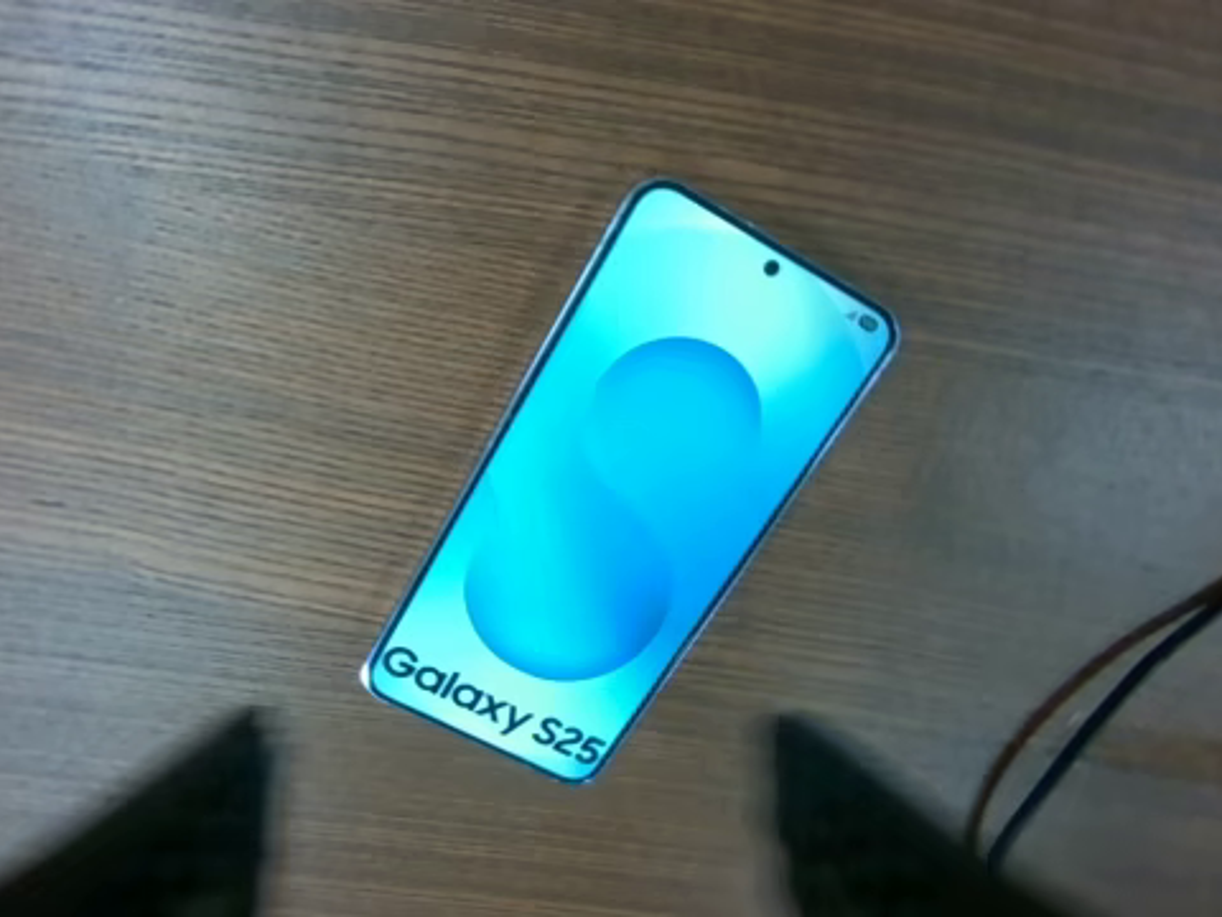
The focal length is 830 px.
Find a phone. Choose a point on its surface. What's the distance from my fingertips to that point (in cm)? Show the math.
Where the fingertips would meet: pixel (528, 753), depth ~ 9.5 cm
Phone: pixel (714, 357), depth ~ 19.4 cm
Forward = object depth - fingertip depth = 19.4 - 9.5 = 9.9 cm
Right of the fingertips ~ 4.2 cm
Down from the fingertips ~ -5.8 cm
Distance = sqrt(forward**2 + right**2 + down**2) = sqrt(9.9**2 + 4.2**2 + (-5.8)**2) = 12.2 cm
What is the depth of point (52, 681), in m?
0.22
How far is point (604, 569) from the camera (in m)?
0.21
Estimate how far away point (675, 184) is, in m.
0.18
